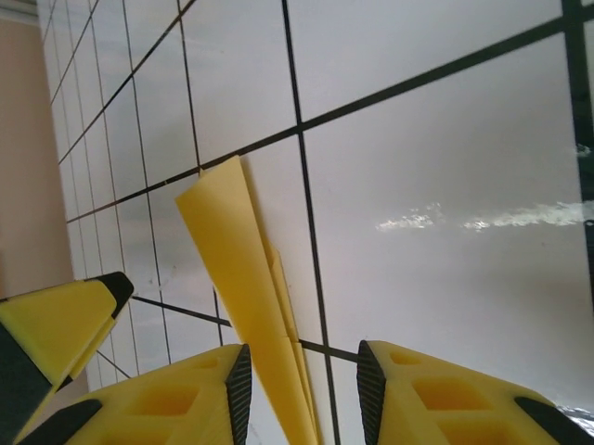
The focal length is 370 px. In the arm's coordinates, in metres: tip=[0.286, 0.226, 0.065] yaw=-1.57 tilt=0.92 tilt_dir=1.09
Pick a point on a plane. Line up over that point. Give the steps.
Plane: pixel (237, 260)
Spot straight below the gripper: (420, 315)
Error right in the picture ~ -0.106 m
Error up in the picture ~ 0.008 m
Picture right, in the arm's axes = (cos(yaw), sin(yaw)) = (cos(-1.57), sin(-1.57)) = (0.001, -1.000)
Picture up, in the arm's axes = (-sin(yaw), cos(yaw)) = (1.000, 0.001)
Move = error right * picture right + error up * picture up = -0.106 * (0.001, -1.000) + 0.008 * (1.000, 0.001) = (0.008, 0.106) m
New position = tip + move = (0.286, 0.226) + (0.008, 0.106) = (0.294, 0.332) m
Length of the move = sqrt(0.008**2 + 0.106**2) = 0.106 m
Lined up before the move (within 0.02 m)? 0.106 >= 0.02, so no
